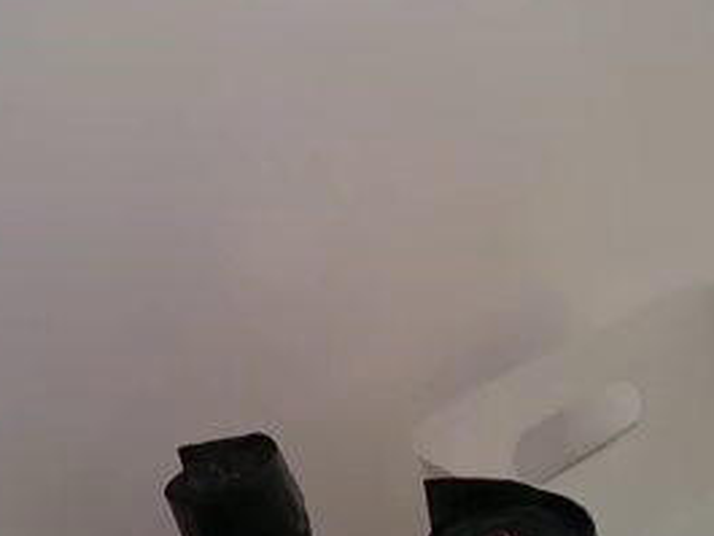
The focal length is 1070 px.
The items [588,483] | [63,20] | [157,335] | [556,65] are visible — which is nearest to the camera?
[63,20]

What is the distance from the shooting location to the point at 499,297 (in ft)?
1.936

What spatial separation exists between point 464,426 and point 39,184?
0.216 metres

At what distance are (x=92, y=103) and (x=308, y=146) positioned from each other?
111mm

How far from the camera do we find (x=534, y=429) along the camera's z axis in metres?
0.518

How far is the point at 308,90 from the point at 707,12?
0.274 meters

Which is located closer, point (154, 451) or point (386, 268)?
point (154, 451)

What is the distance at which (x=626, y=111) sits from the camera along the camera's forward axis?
0.628 meters

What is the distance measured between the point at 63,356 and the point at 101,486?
0.206ft

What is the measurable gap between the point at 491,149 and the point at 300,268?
0.130 meters

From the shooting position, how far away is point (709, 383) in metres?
0.547

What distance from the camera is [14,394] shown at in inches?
17.42

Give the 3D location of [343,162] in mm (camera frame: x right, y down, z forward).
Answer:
(-8, -51, 526)

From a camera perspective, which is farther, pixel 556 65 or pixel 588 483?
pixel 556 65

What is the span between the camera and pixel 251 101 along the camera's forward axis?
1.624 feet

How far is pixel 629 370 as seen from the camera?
1.731 ft

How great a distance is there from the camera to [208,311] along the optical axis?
492 mm

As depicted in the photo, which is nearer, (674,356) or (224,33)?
(224,33)

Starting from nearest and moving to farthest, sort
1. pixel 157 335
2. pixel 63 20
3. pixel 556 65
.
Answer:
pixel 63 20, pixel 157 335, pixel 556 65

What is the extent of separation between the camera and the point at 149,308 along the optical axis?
47.5cm

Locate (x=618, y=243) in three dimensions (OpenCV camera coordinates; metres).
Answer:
(0.148, -0.014, 0.635)

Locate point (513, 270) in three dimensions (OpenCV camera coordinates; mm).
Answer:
(83, 2, 593)

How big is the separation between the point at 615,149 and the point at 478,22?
4.74 inches
